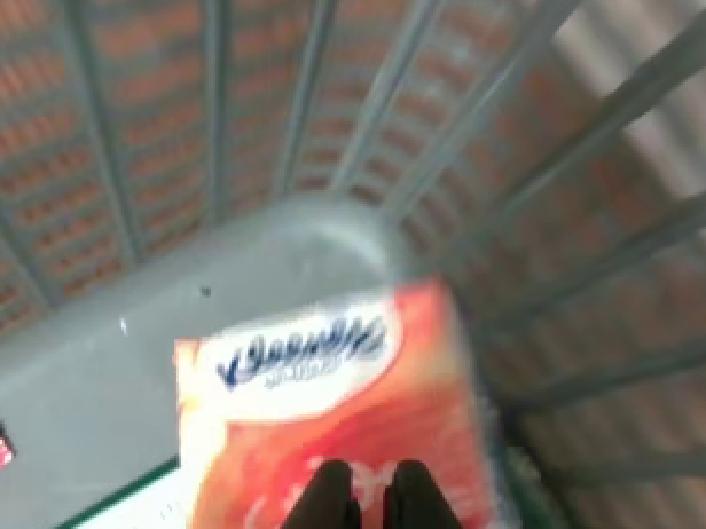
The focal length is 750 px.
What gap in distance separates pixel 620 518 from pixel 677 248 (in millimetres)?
133

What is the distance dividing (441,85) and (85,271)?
148 mm

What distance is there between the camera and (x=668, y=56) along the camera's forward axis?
18.1 centimetres

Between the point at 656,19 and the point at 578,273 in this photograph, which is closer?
the point at 656,19

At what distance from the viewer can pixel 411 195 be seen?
306 mm

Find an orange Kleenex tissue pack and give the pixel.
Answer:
(310, 385)

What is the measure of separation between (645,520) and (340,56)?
0.663 ft

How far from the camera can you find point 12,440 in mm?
291

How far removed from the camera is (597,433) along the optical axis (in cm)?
27.9

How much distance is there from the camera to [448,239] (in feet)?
0.99

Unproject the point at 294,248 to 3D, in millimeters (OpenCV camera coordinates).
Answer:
(-26, -7, 336)

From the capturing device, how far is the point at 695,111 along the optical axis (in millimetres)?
181

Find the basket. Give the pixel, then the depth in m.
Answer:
(659,237), 0.212 m

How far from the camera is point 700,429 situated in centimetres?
23.3

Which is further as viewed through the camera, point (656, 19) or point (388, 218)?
point (388, 218)

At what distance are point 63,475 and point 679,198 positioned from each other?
24.2 cm

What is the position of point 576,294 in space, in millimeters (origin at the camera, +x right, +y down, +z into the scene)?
(76, 10, 253)

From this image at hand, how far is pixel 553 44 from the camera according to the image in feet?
0.68

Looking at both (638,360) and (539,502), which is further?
(539,502)
